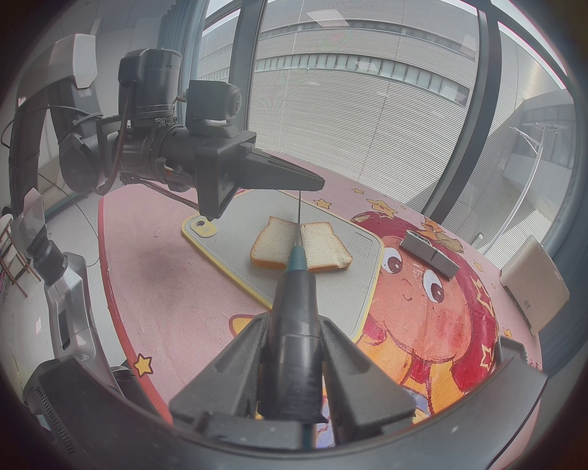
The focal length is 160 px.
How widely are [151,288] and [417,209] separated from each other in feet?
3.430

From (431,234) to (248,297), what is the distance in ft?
1.366

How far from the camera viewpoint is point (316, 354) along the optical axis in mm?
60

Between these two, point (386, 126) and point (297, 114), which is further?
point (297, 114)

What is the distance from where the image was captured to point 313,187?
0.459 feet

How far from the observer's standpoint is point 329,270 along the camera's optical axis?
0.183m

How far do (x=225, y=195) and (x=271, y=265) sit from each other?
8.4 centimetres

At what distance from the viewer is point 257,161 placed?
121 millimetres

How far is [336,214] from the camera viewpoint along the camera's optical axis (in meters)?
0.283

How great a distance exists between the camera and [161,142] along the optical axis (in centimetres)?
9.6

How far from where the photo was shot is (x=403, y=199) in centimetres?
77.0

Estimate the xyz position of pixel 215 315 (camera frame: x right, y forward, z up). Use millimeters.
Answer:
(-70, 125, -72)

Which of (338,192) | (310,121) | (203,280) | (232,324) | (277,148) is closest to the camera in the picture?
(232,324)

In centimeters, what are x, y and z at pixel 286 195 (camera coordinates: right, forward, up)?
(-1.4, 30.7, 7.7)

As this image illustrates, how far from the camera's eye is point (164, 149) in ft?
0.324

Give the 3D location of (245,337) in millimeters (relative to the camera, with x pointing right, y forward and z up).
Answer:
(-23, 65, -47)

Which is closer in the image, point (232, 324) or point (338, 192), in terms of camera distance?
point (232, 324)

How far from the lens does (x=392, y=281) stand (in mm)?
188

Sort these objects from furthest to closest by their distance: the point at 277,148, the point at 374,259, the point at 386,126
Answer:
the point at 277,148
the point at 386,126
the point at 374,259

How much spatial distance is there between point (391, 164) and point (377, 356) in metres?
0.900

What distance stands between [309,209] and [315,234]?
0.290ft

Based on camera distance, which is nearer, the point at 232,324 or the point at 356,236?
the point at 232,324

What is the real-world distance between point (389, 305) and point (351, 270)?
0.205 ft
